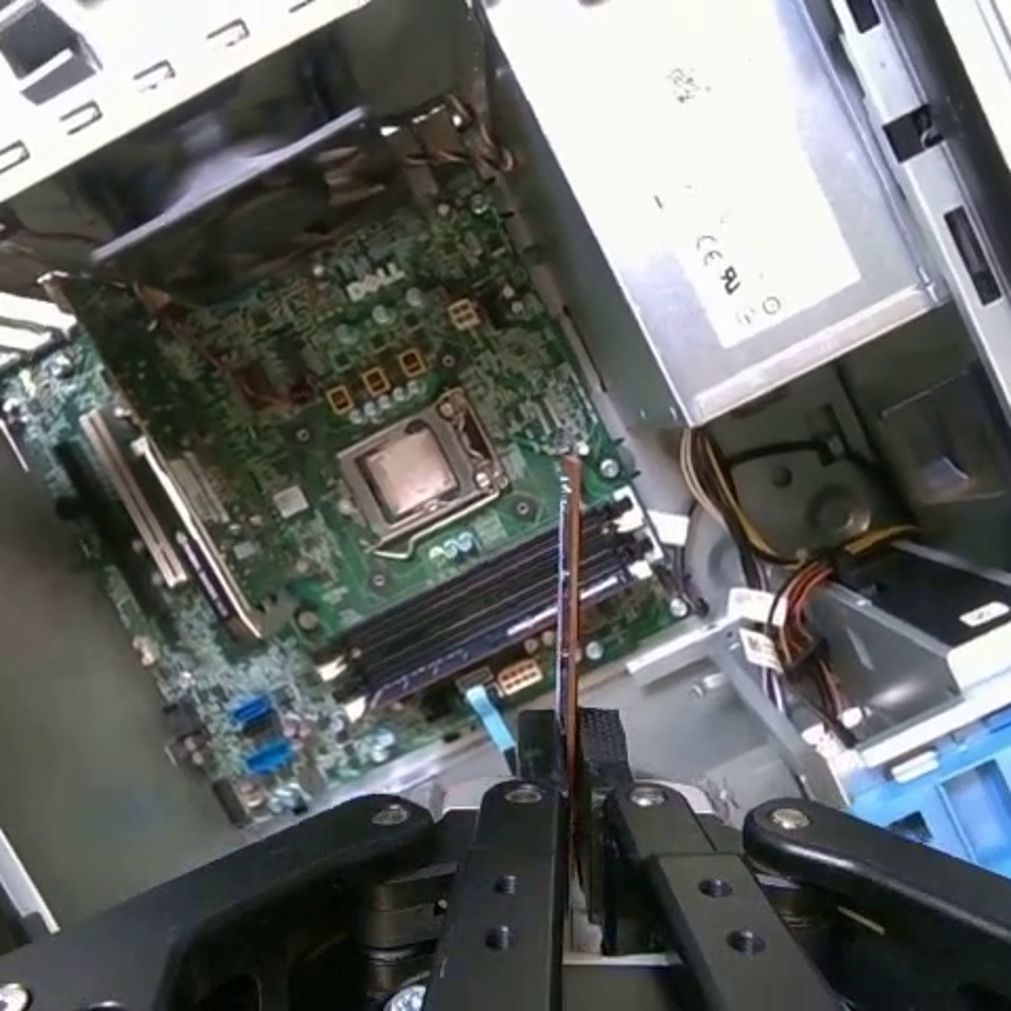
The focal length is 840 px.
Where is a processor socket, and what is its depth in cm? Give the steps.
Location: (428, 468)
Edge pixels: (361, 510), (487, 438)
Apparent size = sqrt((487 - 361)^2 + (510 - 438)^2) = 145 px
Physical size: about 6.6 cm
Depth = focal length * physical size / apparent size = 840 * 6.6 / 145 = 38.2 cm
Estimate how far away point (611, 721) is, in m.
0.161
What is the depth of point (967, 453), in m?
0.237
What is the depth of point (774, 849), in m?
0.105
